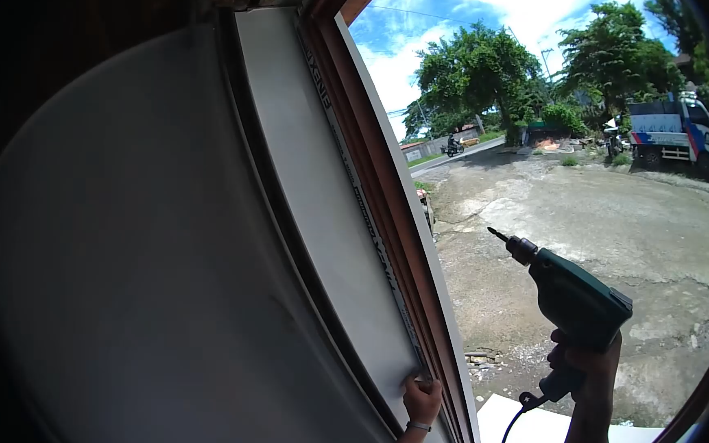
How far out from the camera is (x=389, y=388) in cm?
45.5

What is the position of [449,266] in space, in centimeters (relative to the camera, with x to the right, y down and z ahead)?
(143.0, 68.4, 358.5)

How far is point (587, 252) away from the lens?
2.169m

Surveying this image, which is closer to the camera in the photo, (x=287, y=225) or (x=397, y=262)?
(x=287, y=225)

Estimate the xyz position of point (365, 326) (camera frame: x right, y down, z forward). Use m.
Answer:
(0.019, 0.197, 0.444)

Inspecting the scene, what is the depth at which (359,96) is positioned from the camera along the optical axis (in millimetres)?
412

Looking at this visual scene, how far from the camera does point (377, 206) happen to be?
423 mm

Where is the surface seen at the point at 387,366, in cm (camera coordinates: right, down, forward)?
(6.6, 30.3, 45.7)

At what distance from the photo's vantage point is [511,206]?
4724mm

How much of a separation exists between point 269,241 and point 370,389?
12.75 inches

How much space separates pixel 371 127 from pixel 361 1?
0.805m

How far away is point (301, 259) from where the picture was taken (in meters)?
0.363

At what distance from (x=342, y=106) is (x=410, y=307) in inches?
15.01

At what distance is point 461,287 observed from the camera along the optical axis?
9.627ft

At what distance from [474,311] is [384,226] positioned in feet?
8.337

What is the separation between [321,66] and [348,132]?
140mm

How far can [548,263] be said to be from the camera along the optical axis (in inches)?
8.23

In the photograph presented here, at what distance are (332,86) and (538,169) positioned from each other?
25.124ft

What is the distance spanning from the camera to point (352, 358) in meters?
0.382
